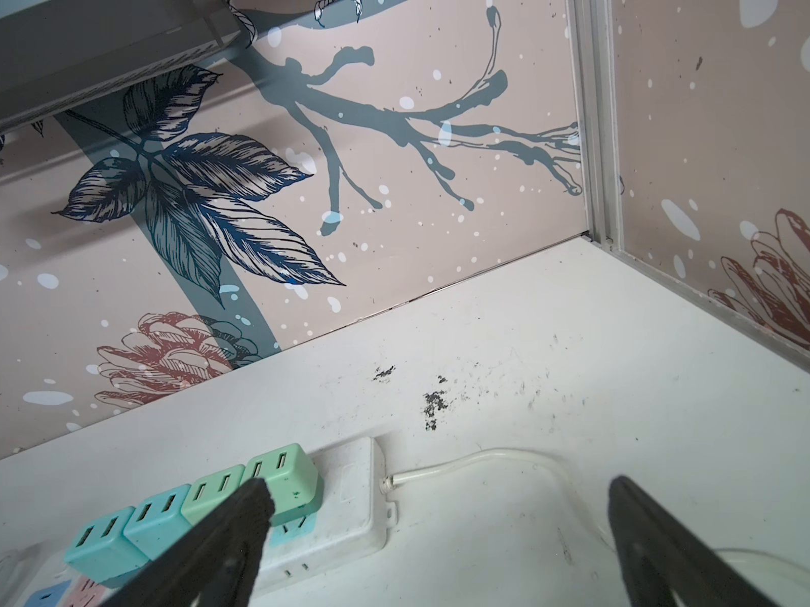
Query: Need the left-right offset of the white power strip near (309, 547) wrt the fingertips.
a: left by 86mm
b: right by 86mm
Result: a
Query: How far across, left or right, is the teal plug near (157, 525) from the jaws?
a: left by 185mm
b: right by 185mm
Result: a
Query: Along the approach direction, how far is the teal plug near (157, 525) past the fingertips?
a: 37mm
b: 79mm
Result: b
Query: Up or down in my own frame, to aim at the teal plug near (157, 525)?
a: down
b: up
Result: a
Query: Estimate the vertical offset, in the gripper's own frame, from the end-effector axis to the white power strip near (309, 547).
a: up by 159mm
b: down by 159mm
Result: b
